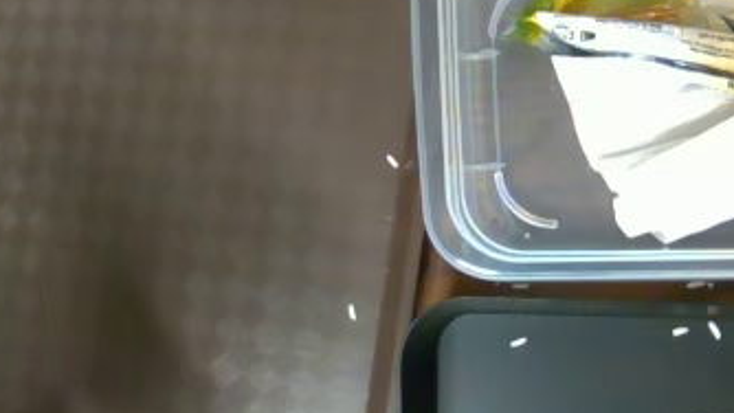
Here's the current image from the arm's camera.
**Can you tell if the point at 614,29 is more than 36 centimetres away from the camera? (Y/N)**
N

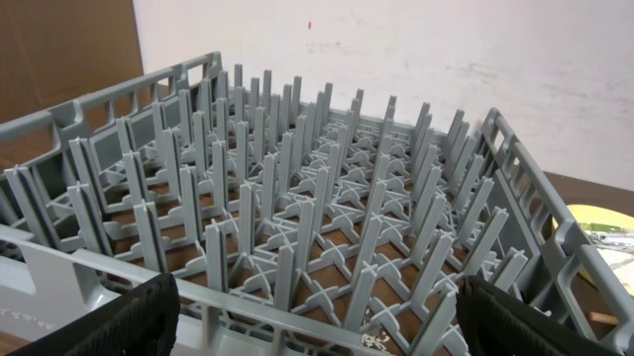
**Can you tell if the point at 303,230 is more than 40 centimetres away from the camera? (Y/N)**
N

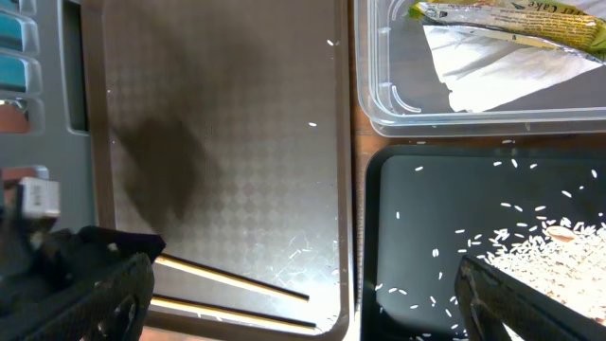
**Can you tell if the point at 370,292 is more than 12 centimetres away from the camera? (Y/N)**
Y

